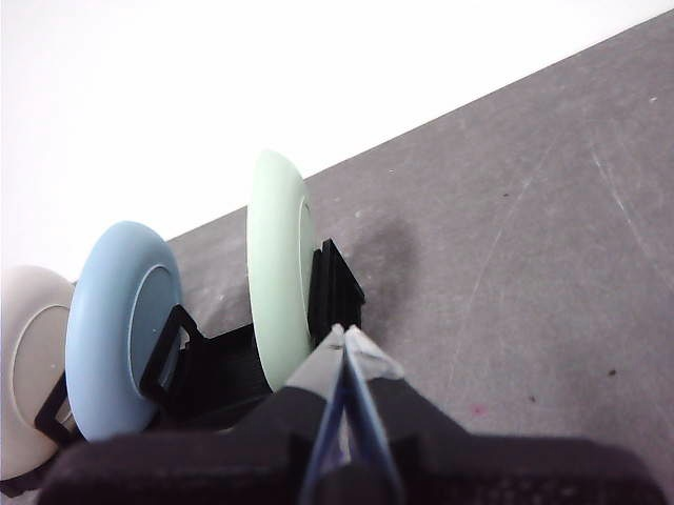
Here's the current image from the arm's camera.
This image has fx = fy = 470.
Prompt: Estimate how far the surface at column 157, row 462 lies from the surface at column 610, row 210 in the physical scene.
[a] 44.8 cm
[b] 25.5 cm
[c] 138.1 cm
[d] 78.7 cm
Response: a

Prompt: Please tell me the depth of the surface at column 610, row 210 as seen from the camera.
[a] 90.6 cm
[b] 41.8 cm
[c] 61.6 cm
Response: b

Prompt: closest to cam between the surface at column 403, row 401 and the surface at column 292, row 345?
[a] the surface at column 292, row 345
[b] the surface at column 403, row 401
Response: b

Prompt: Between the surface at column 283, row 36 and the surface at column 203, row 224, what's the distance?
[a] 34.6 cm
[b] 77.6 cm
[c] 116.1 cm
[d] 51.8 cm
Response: a

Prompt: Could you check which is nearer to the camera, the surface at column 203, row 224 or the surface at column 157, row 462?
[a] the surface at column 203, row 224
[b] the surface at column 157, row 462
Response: b

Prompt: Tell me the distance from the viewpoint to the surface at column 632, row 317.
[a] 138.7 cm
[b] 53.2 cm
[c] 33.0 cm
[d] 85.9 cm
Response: c

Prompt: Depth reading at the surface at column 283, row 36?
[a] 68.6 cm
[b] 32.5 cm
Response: a

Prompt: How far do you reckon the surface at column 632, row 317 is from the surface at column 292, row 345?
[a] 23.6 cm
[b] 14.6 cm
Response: a

